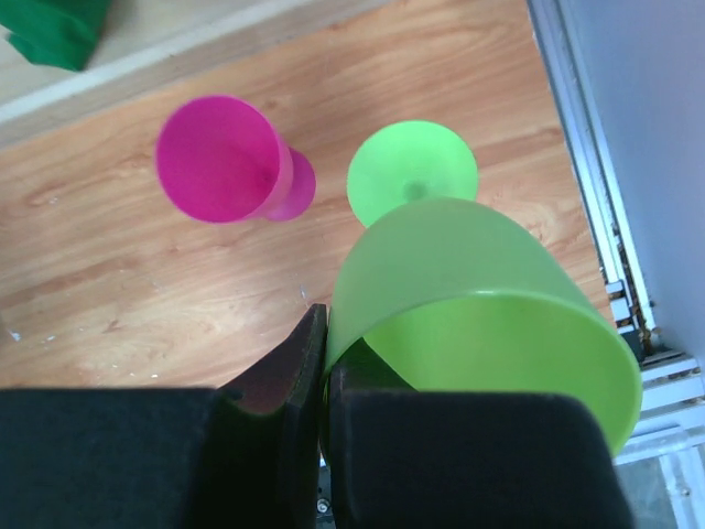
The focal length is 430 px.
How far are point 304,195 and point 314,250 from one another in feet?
0.19

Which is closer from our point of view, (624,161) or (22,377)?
(624,161)

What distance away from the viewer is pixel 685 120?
320 millimetres

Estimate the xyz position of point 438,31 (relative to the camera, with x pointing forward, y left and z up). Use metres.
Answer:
(0.412, -0.087, 0.223)

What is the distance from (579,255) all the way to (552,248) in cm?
2.7

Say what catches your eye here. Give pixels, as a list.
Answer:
- green wine glass (485, 298)

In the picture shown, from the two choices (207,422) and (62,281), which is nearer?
(207,422)

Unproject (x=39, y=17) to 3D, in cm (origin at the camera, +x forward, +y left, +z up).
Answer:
(35.9, 26.2, 20.6)

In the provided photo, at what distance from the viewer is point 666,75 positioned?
0.32m

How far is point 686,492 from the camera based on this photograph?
43.4cm

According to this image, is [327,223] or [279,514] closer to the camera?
[279,514]

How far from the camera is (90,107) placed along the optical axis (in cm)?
42.8

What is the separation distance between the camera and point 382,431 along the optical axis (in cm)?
3.2

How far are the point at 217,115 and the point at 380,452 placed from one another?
0.974 ft

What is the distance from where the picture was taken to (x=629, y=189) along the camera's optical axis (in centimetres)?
42.1

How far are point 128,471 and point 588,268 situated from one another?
0.47 meters

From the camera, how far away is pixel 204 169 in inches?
12.54

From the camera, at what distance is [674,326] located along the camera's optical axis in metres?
0.43
